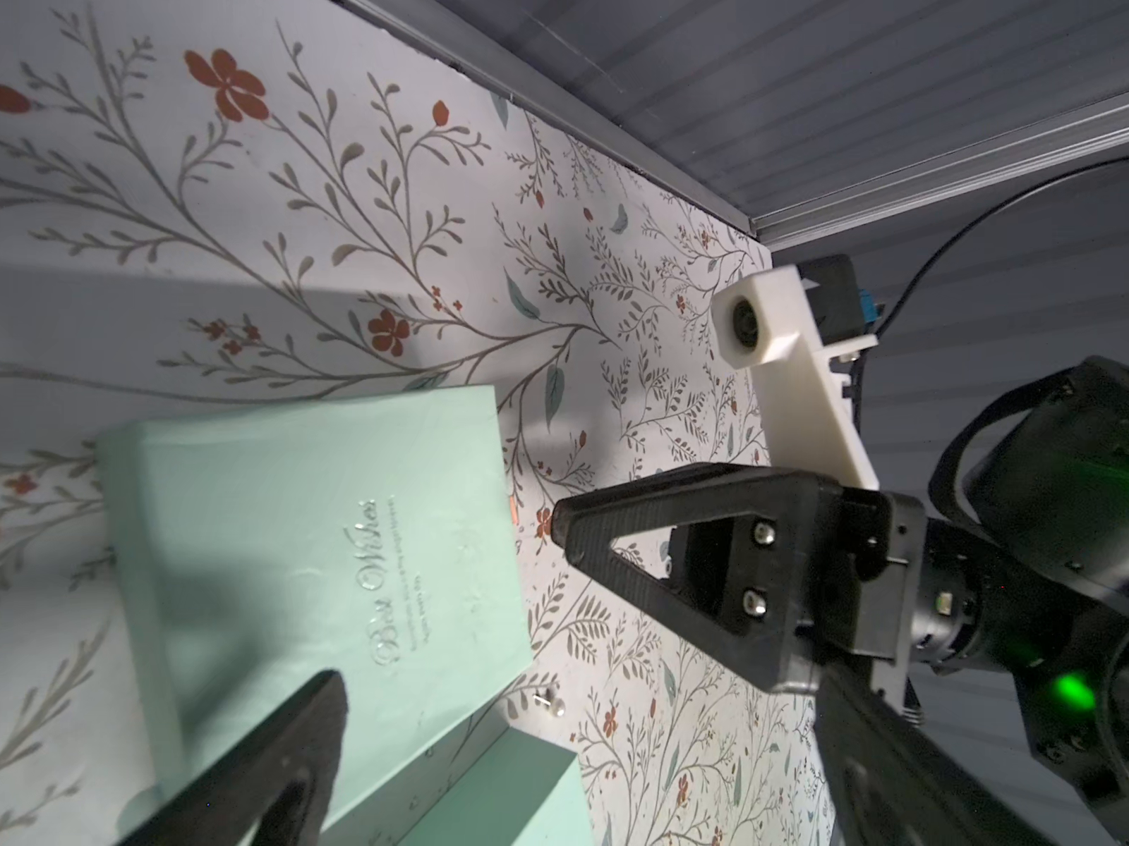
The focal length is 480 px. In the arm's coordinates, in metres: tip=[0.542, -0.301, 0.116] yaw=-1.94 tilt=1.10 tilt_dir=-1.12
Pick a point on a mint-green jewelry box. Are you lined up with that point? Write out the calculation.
Mint-green jewelry box: at (312, 536)
Spot straight below the gripper: (417, 656)
Offset right in the image ≈ -0.031 m
Offset up in the image ≈ 0.029 m
Image right, in the arm's axes = (cos(yaw), sin(yaw)) = (cos(-1.94), sin(-1.94)) = (-0.361, -0.933)
Image up, in the arm's axes = (-sin(yaw), cos(yaw)) = (0.933, -0.361)
Move = offset right · image right + offset up · image up = -0.031 · (-0.361, -0.933) + 0.029 · (0.933, -0.361) = (0.038, 0.018) m
New position = tip + move = (0.542, -0.301) + (0.038, 0.018) = (0.580, -0.283) m
Distance to move = √(0.038² + 0.018²) = 0.042 m
Lined up (within 0.02 m)? 0.042 ≥ 0.02, so no
